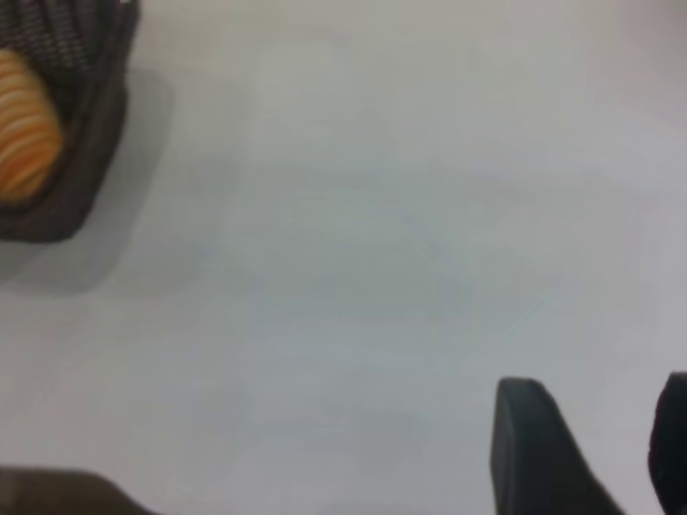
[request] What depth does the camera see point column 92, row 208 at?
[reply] 18.7 in
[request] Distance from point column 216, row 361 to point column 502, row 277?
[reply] 8.1 in
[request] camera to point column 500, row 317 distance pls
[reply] 17.6 in
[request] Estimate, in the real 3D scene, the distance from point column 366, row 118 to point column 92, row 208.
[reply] 8.6 in
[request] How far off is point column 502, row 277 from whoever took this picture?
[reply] 18.1 in
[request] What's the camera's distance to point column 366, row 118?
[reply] 20.4 in
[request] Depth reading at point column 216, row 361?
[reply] 16.9 in
